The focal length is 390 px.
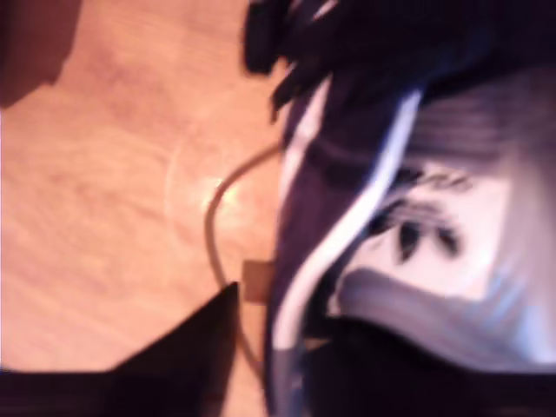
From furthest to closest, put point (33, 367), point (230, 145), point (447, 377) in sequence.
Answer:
1. point (33, 367)
2. point (230, 145)
3. point (447, 377)

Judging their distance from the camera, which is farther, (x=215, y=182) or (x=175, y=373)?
(x=215, y=182)

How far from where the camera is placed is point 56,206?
18.2 cm

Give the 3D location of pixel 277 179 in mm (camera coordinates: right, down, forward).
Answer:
(-2, -12, 161)

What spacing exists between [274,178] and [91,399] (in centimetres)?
11.6

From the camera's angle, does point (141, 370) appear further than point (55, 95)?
No

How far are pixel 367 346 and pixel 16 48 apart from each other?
0.622 feet

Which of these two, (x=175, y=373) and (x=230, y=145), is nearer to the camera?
(x=175, y=373)

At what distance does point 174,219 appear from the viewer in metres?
0.172

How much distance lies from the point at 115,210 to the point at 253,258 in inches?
2.59

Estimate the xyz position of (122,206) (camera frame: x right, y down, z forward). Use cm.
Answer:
(-7.2, -0.1, 17.6)

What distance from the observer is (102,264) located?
0.183 metres

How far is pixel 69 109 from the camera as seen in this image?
0.571 ft

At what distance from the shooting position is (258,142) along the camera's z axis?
0.160 m

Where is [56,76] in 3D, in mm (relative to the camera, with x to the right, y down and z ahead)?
(-99, -58, 173)

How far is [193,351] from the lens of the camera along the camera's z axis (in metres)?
0.086

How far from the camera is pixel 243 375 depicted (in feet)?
0.581

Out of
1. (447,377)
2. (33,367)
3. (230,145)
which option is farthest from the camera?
(33,367)

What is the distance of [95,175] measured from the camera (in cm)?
17.6

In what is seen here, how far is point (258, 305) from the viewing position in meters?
0.171

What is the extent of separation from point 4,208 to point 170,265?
0.087 metres

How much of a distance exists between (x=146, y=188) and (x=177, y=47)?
0.060m
